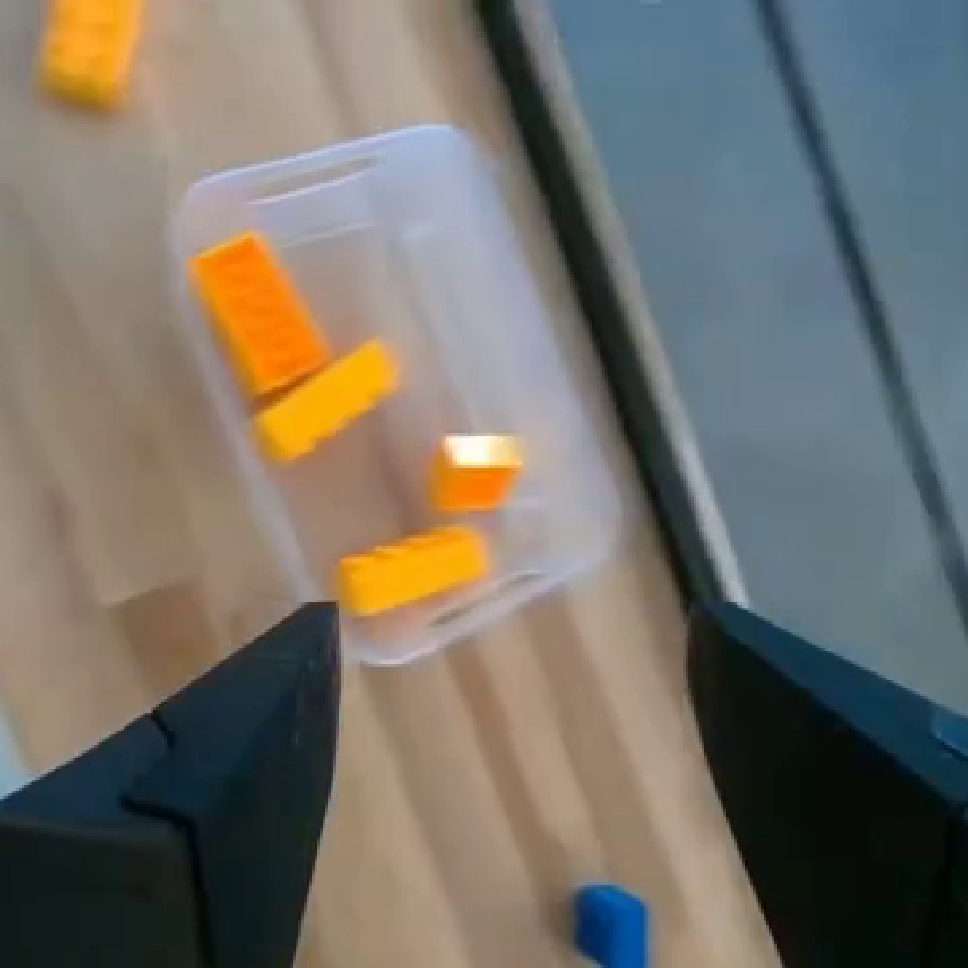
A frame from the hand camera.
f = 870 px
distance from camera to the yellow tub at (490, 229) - 459mm
